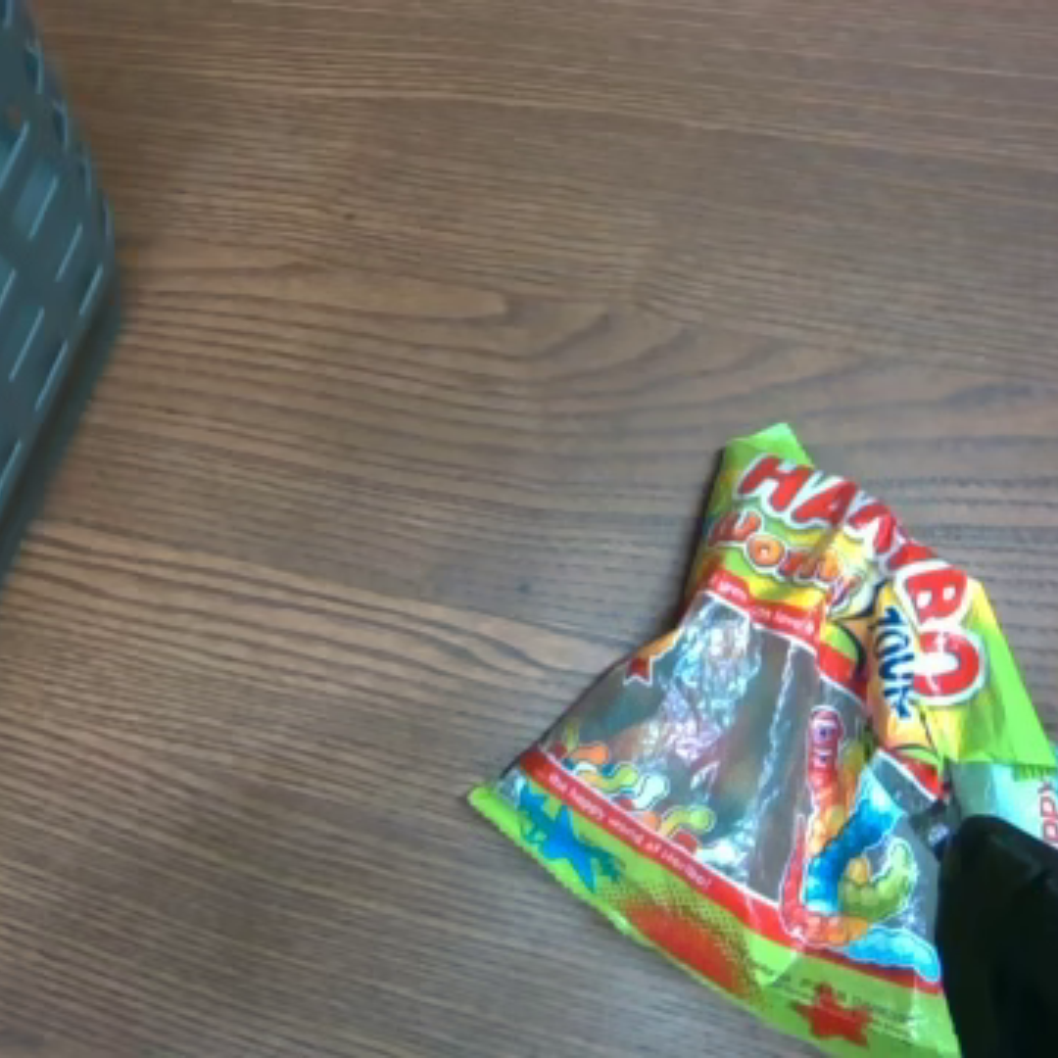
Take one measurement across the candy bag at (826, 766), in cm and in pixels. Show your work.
Real span ≈ 13.4 cm
Endpoints: (682, 963), (965, 580)
Apparent span = √((965 - 682)² + (963 - 580)²) = 476 px
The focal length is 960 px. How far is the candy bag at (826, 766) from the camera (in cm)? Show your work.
Depth = focal length · real span / apparent span = 960 · 13.4 / 476 = 27.0 cm
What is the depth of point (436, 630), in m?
0.33
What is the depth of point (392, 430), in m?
0.35
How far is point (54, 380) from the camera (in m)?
0.31
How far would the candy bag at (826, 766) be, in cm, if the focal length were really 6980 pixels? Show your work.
Depth = focal length · real span / apparent span = 6980 · 13.4 / 476 = 196.5 cm
